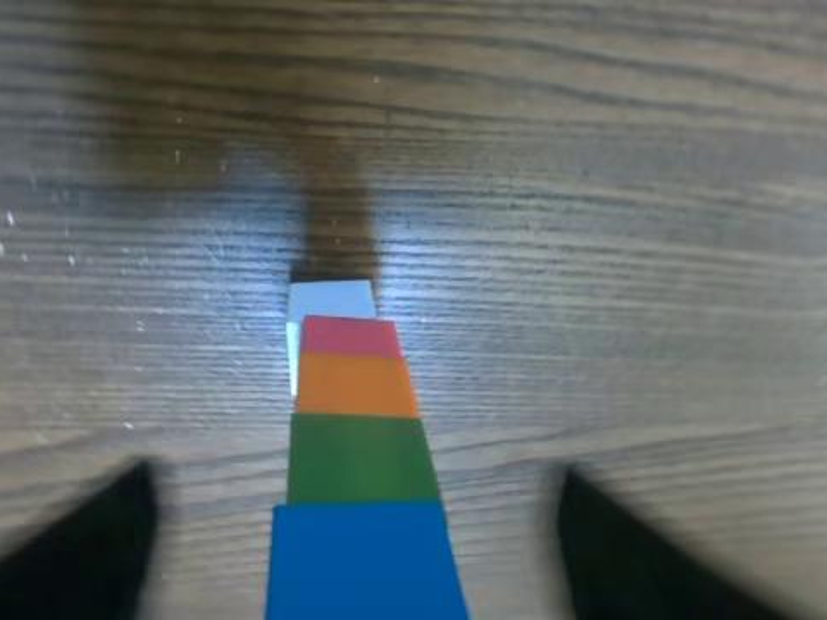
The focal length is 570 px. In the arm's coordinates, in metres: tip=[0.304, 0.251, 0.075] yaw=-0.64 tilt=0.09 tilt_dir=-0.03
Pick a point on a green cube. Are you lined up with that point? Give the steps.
Green cube: pixel (360, 457)
Where the gripper would land: (339, 305)
Offset right in the image ≈ 0.000 m
Offset up in the image ≈ 0.010 m, after correcting for the viewing angle (in raw pixels, the point is below the landing spot)
Image right, in the arm's axes = (cos(yaw), sin(yaw)) = (cos(-0.64), sin(-0.64)) = (0.802, -0.597)
Image up, in the arm's axes = (-sin(yaw), cos(yaw)) = (0.597, 0.802)
Move = offset right * image right + offset up * image up = 0.000 * (0.802, -0.597) + 0.010 * (0.597, 0.802) = (0.006, 0.008) m
Target = tip + move = (0.304, 0.251) + (0.006, 0.008) = (0.310, 0.259) m
Distance to move = sqrt(0.006^2 + 0.008^2) = 0.010 m
Lined up (within 0.02 m)? 0.010 < 0.02, so yes
